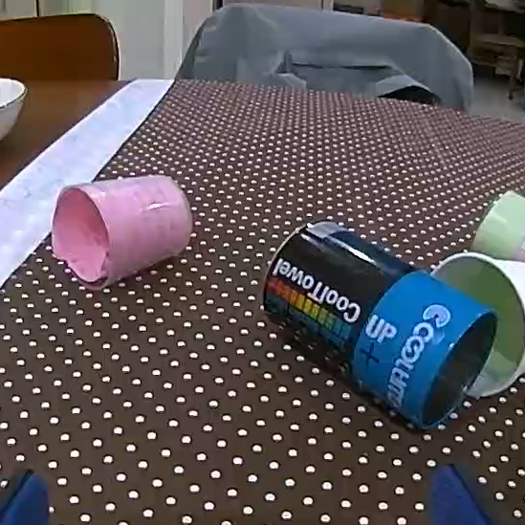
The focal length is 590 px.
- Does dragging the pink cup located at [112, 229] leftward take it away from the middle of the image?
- Yes.
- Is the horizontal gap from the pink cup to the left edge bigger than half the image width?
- No.
